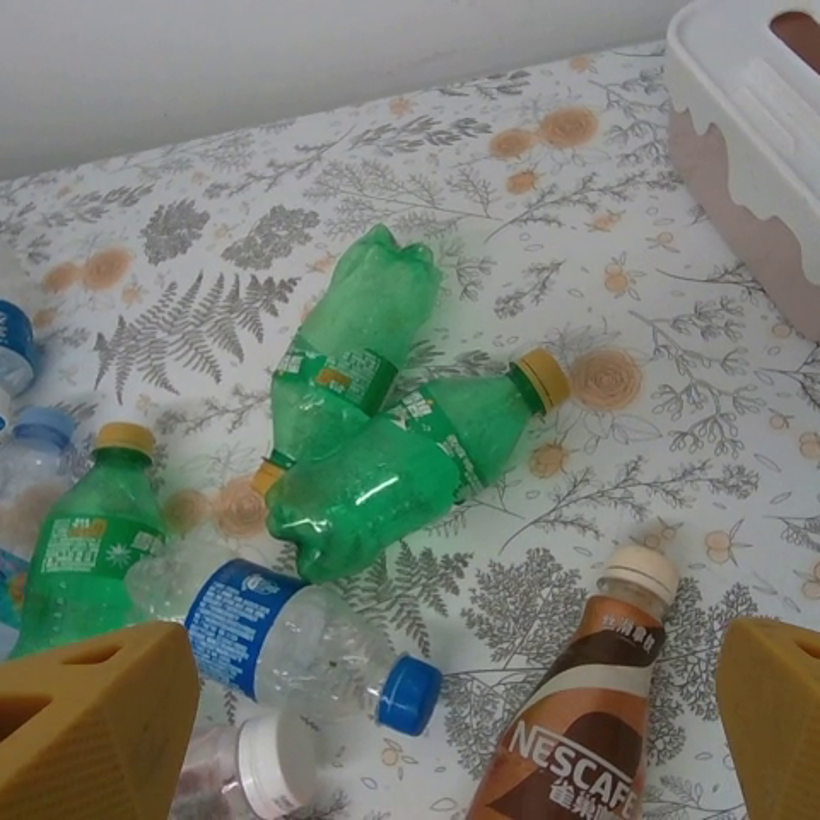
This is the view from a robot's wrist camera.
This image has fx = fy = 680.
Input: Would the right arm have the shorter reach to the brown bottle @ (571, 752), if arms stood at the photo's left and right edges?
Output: Yes.
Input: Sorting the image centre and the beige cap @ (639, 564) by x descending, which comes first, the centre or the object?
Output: The object.
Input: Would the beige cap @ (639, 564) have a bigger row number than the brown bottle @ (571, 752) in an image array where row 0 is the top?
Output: No.
